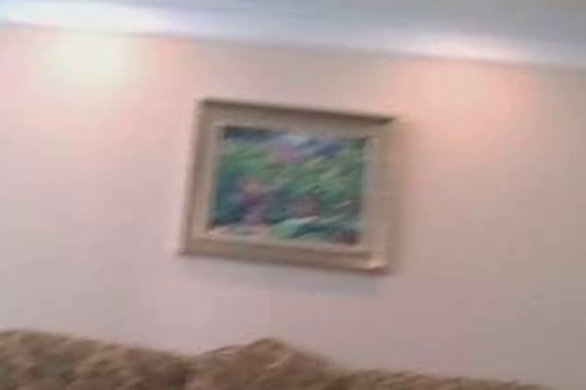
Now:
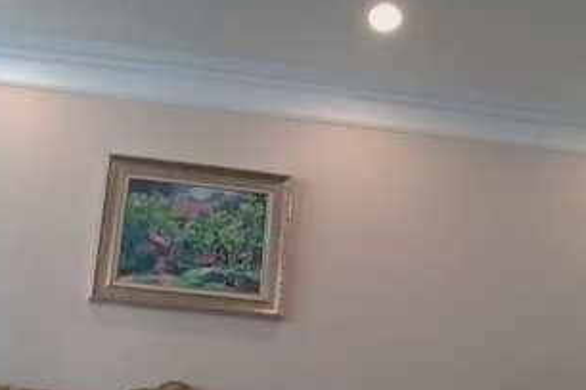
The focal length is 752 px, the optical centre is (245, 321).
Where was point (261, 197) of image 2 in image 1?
[362, 142]
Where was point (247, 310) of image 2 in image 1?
[347, 263]
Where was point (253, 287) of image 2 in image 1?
[353, 239]
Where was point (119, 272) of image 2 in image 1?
[209, 223]
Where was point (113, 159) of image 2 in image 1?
[204, 104]
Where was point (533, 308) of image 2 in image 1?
out of view
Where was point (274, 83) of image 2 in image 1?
[378, 16]
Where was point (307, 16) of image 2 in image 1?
out of view
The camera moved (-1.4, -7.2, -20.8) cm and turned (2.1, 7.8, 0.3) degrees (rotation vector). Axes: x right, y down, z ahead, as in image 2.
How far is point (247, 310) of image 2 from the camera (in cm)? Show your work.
Match in image 1: (347, 263)
Lens distortion: small
Without the rotation = (347, 263) rotated by (-2.1, -7.8, -0.3) degrees = (244, 291)
Disparity in y = 291 - 310 = -19 px
Pixels from centre = 291 - 321 = -30 px
Depth = (focal length * move down - pixels from centre * move ahead) / disparity = (752 * (-7.2) - (-30) * (-20.8)) / (-19) = (-5414.4 - 624) / (-19) = -6038.4 / (-19) = 317.8 cm
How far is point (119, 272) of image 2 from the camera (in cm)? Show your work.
Match in image 1: (209, 223)
Lens distortion: small
Without the rotation = (209, 223) rotated by (-2.1, -7.8, -0.3) degrees = (105, 250)
Disparity in y = 250 - 272 = -22 px
Pixels from centre = 250 - 321 = -71 px
Depth = (focal length * move down - pixels from centre * move ahead) / disparity = (752 * (-7.2) - (-71) * (-20.8)) / (-22) = (-5414.4 - 1476.8) / (-22) = -6891.2 / (-22) = 313.2 cm
